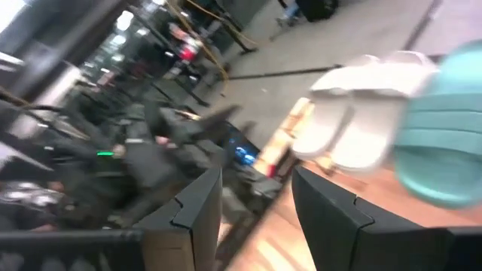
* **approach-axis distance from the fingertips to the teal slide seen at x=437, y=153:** 15.7 cm
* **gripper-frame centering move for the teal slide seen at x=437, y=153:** Right: 21.6 cm, down: 6.4 cm
